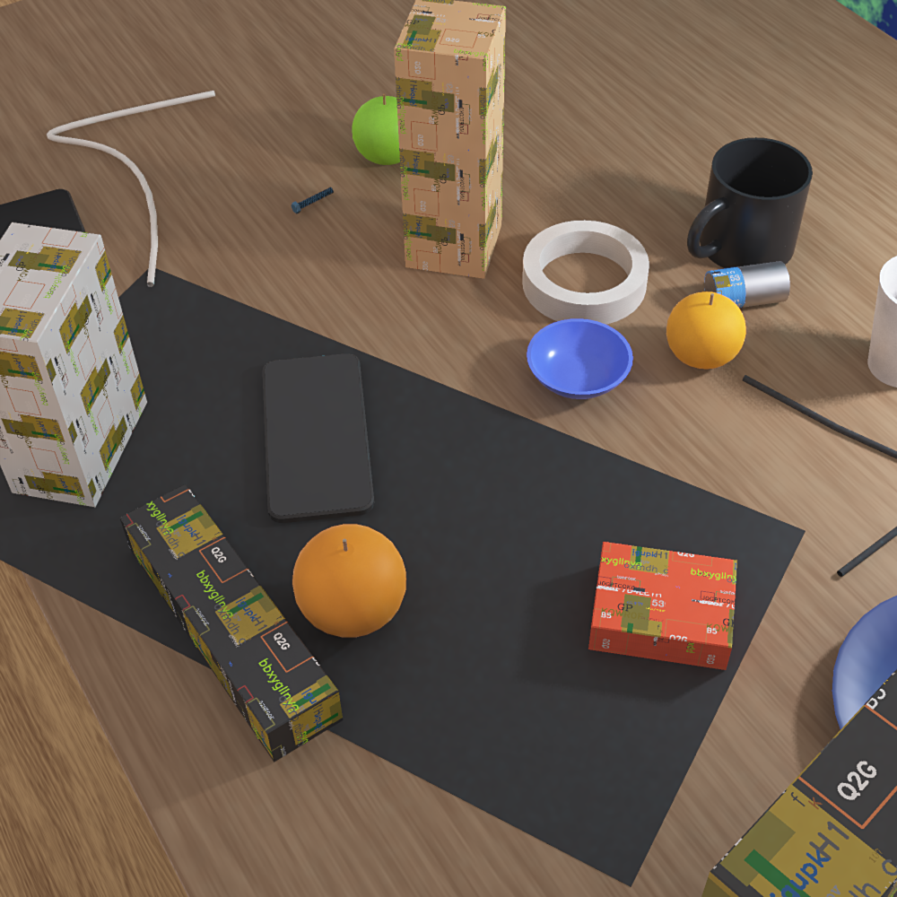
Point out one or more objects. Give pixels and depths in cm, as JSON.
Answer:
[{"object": "box", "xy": [664, 605], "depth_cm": 87.5}]

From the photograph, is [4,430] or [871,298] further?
[871,298]

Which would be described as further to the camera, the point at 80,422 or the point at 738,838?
the point at 80,422

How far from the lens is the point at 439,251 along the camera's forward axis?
1.110 metres

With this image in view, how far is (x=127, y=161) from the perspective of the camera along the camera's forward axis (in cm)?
122.3

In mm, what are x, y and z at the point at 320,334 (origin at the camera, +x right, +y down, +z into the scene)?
(-103, -92, 1083)

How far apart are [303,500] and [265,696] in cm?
17.9

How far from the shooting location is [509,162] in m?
1.222

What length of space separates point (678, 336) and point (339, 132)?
0.419 meters

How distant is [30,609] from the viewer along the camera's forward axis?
203.2 cm

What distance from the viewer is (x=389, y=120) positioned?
3.871 feet

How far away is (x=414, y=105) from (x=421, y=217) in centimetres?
10.8

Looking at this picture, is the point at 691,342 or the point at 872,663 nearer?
the point at 872,663

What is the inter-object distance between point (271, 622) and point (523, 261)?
398mm

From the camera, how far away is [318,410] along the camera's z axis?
1018mm

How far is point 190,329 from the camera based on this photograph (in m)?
1.088

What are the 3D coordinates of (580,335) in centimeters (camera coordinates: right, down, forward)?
(10.4, -8.9, 105.7)

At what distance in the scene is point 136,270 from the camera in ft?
3.726
